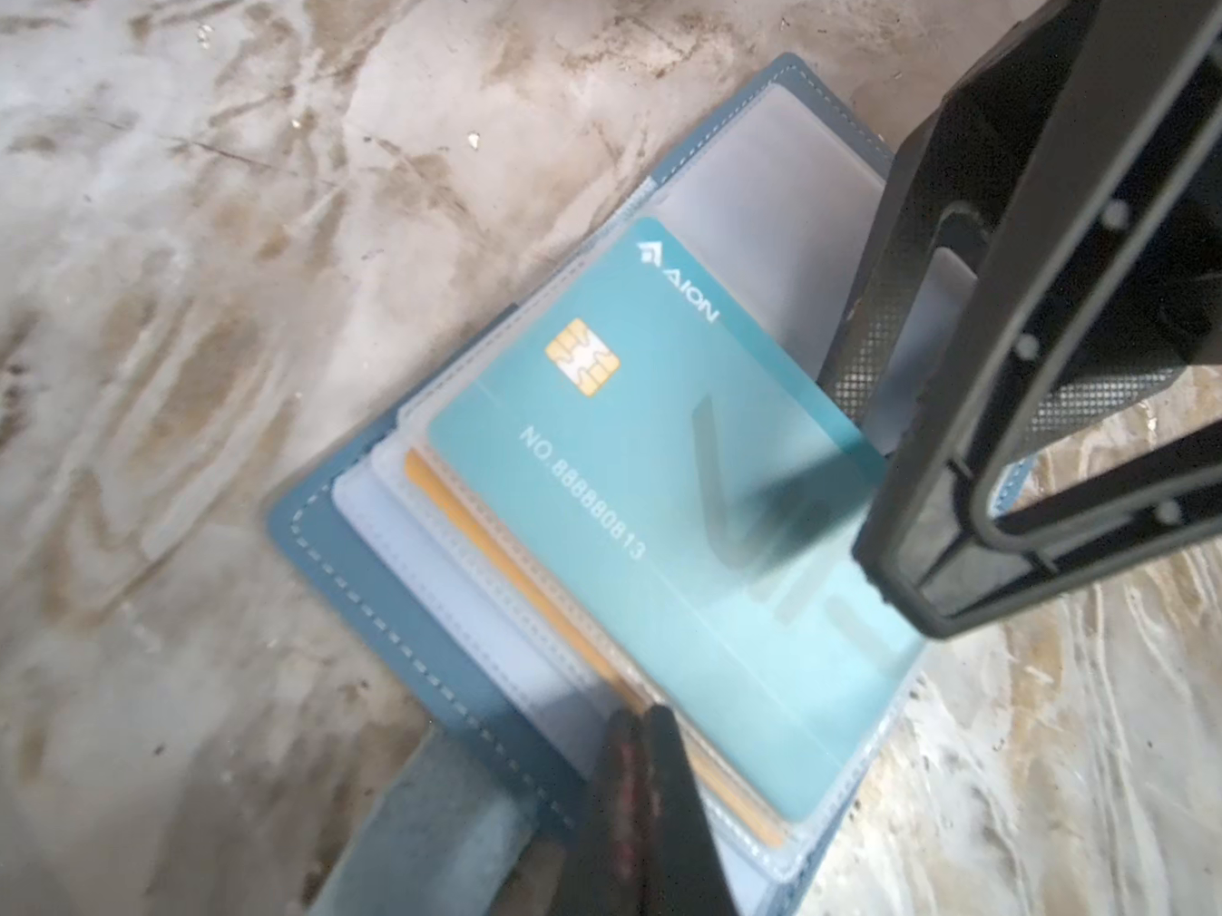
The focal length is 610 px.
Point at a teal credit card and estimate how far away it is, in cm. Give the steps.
Position in the image: (678, 472)
Edges: (533, 322), (891, 698)
Apparent size = sqrt((891 - 533)^2 + (698 - 322)^2) = 519 px
Real size: about 8.6 cm
Distance from the camera = focal length * real size / apparent size = 610 * 8.6 / 519 = 10.1 cm
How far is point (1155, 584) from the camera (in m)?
0.146
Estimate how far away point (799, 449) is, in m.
0.109
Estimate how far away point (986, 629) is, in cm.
13.0
